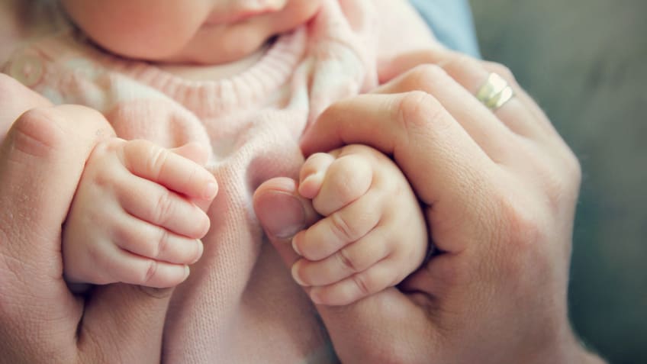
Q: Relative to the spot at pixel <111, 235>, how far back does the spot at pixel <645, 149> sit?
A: Approximately 3.9 inches.
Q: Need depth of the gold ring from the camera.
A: 9.4 inches from the camera.
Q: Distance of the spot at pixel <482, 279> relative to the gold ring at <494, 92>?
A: It's about 2.7 inches.
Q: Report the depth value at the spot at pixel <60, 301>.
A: The depth is 7.4 inches.
